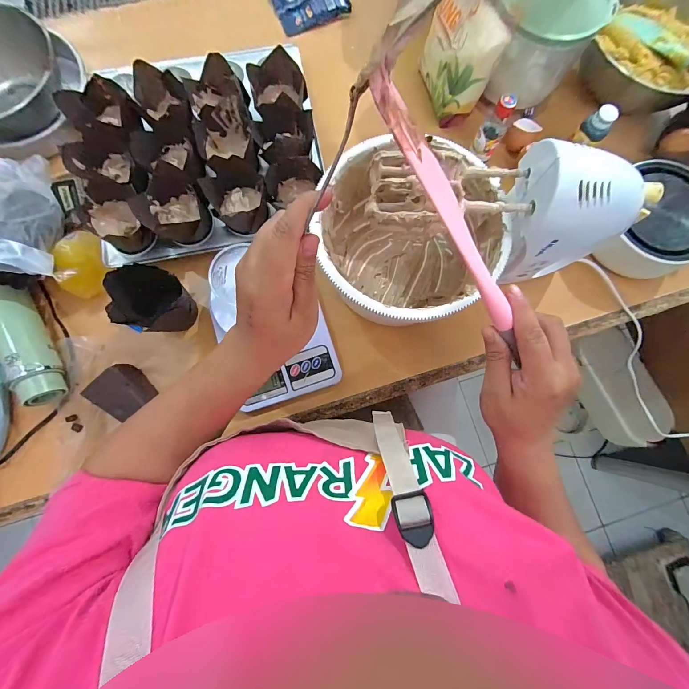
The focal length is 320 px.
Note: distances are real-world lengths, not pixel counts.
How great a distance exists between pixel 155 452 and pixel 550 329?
0.343m

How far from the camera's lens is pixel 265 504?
0.742 feet

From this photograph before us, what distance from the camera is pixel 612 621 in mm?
190

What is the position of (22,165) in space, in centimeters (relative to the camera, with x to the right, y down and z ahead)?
(-43.2, -24.1, 43.6)

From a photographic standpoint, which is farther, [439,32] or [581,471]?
[581,471]

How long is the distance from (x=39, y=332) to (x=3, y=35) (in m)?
0.436

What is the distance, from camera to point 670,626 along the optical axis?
1.001 metres

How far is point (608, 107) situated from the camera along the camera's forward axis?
41.5 cm

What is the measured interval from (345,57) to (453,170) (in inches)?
14.93

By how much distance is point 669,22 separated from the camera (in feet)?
1.543

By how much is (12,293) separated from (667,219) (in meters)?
0.834

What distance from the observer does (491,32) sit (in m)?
0.390

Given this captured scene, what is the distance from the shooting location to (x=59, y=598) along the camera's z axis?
0.177m

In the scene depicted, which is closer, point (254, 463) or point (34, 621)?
point (34, 621)

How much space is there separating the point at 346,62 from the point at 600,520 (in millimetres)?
1506

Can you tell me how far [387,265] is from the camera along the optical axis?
44.2 centimetres

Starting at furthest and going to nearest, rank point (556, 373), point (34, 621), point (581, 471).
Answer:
point (581, 471) → point (556, 373) → point (34, 621)

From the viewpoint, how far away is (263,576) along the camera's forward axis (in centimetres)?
18.5

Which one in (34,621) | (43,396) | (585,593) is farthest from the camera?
(43,396)

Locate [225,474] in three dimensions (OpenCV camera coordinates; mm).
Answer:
(-89, 98, 244)

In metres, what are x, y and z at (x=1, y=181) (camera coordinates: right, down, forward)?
(-0.448, -0.212, 0.423)

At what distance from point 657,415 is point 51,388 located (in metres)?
1.220

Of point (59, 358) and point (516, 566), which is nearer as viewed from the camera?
point (516, 566)
